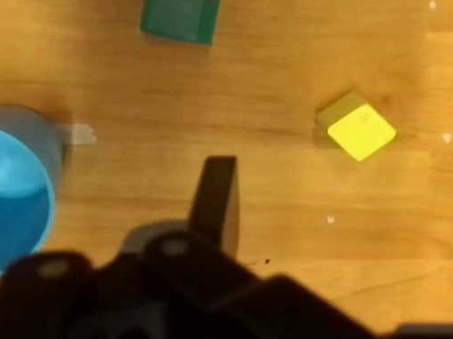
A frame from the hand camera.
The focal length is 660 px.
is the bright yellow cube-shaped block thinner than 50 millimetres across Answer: Yep.
